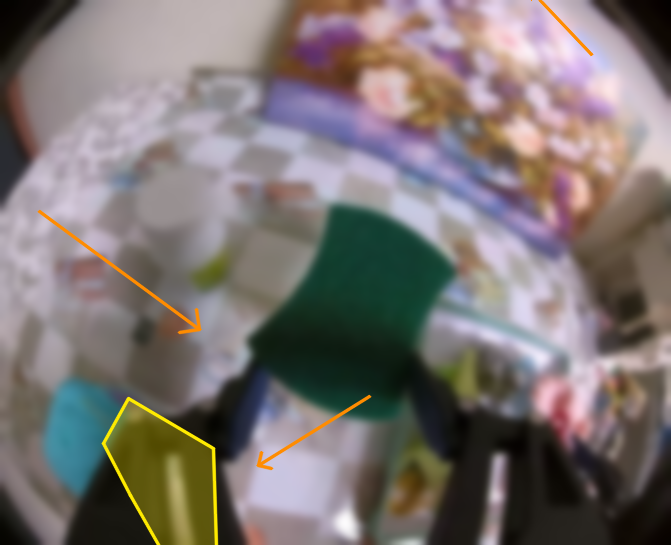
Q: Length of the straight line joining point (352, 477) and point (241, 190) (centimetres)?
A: 30.2 centimeters
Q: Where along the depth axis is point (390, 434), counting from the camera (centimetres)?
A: 19.9 centimeters
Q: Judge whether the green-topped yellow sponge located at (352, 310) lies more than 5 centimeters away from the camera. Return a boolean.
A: true
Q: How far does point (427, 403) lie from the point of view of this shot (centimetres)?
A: 8.1 centimeters
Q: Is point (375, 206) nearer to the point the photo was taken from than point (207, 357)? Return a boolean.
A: false
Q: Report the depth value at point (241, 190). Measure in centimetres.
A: 25.2 centimeters
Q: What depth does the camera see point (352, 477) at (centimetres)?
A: 17.7 centimeters
